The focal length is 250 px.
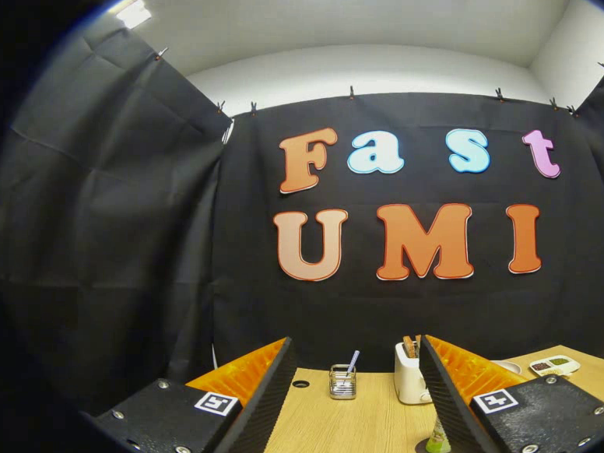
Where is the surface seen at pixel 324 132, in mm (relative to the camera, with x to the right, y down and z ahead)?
(83, -484, 1079)

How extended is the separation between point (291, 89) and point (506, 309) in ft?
6.056

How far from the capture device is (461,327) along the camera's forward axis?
67.0cm

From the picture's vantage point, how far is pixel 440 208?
79.2cm

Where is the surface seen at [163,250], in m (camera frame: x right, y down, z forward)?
(-0.510, 0.091, 0.823)

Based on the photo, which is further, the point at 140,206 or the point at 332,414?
the point at 140,206

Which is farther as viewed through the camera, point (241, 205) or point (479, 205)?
point (241, 205)

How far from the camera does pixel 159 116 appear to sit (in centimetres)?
82.3

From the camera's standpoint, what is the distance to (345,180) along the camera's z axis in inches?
37.78

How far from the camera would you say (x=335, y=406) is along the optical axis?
49.1 centimetres

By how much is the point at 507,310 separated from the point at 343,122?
3.690 ft

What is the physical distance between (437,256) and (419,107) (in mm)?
803

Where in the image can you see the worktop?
[352,442]

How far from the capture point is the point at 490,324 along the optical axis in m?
0.635

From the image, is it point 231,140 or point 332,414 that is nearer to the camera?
point 332,414

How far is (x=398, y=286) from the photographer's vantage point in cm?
78.0

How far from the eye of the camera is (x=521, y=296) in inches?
24.30

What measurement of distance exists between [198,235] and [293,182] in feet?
1.521
